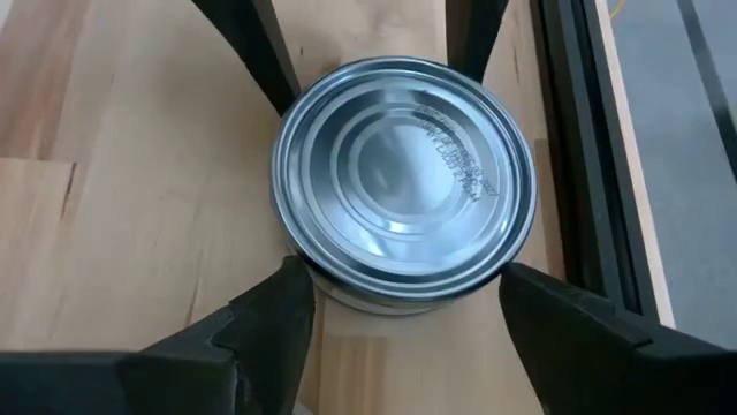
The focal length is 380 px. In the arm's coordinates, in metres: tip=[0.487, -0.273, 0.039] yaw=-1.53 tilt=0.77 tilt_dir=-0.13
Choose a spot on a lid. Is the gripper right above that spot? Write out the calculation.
Lid: at (405, 188)
Spot straight below the gripper: (409, 274)
Error right in the picture ~ -0.003 m
Error up in the picture ~ 0.022 m
Picture right, in the arm's axes = (cos(yaw), sin(yaw)) = (cos(-1.53), sin(-1.53)) = (0.041, -0.999)
Picture up, in the arm's axes = (-sin(yaw), cos(yaw)) = (0.999, 0.041)
Move = error right * picture right + error up * picture up = -0.003 * (0.041, -0.999) + 0.022 * (0.999, 0.041) = (0.022, 0.004) m
Goal = tip + move = (0.487, -0.273) + (0.022, 0.004) = (0.509, -0.269) m
Length of the move = sqrt(0.022**2 + 0.004**2) = 0.022 m
Lined up (within 0.02 m)? 0.022 >= 0.02, so no
